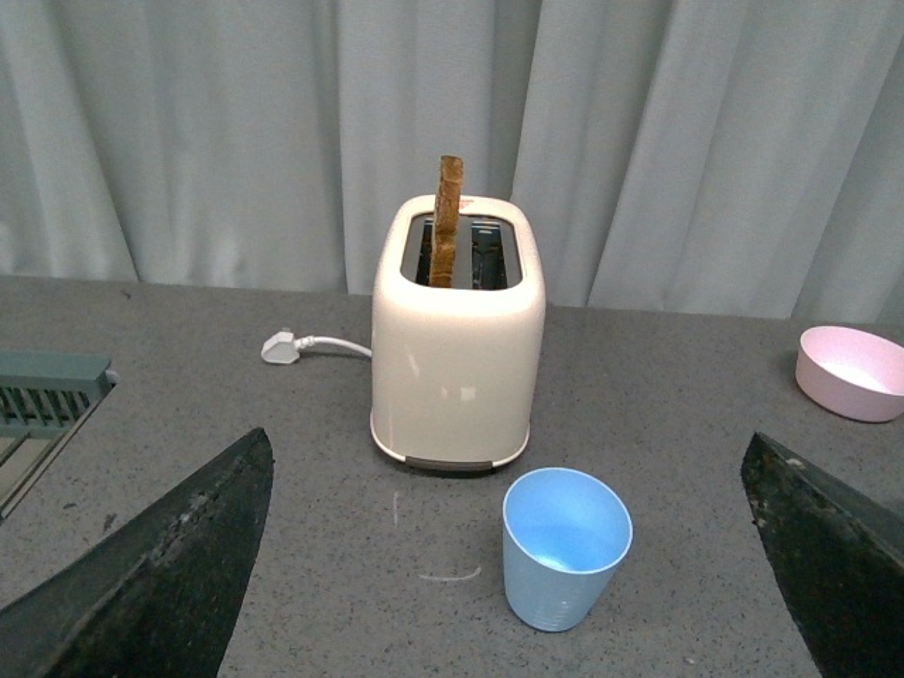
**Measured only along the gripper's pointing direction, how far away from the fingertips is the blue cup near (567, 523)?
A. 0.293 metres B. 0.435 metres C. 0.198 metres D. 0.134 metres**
C

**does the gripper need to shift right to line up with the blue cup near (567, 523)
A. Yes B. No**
A

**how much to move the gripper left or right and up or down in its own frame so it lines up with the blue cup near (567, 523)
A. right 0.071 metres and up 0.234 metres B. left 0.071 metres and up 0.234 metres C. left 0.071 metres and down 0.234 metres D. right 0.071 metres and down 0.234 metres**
D

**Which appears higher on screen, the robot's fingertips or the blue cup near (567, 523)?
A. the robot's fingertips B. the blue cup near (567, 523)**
A

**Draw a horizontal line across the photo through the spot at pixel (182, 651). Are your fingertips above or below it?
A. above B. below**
A

